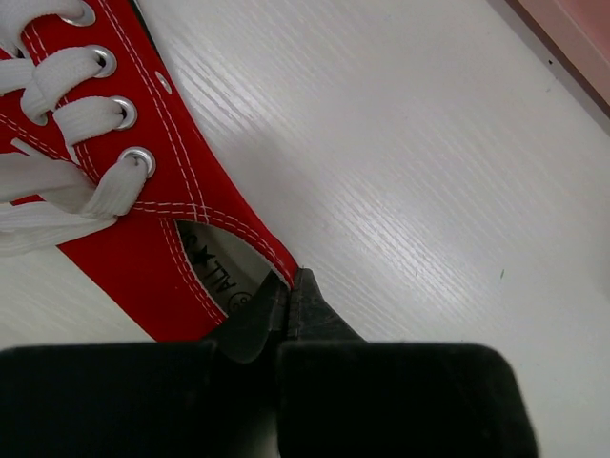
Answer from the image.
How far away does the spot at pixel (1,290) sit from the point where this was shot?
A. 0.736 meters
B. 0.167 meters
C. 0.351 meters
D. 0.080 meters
B
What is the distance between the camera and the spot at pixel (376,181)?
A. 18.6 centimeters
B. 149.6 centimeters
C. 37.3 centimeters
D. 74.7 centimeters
A
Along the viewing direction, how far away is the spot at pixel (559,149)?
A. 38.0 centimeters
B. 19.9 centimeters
B
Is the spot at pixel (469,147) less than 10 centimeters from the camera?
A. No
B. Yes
A
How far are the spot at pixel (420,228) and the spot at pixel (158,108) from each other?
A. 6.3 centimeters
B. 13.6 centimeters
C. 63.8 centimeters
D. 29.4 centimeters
B
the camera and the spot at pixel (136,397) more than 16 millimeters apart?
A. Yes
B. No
A
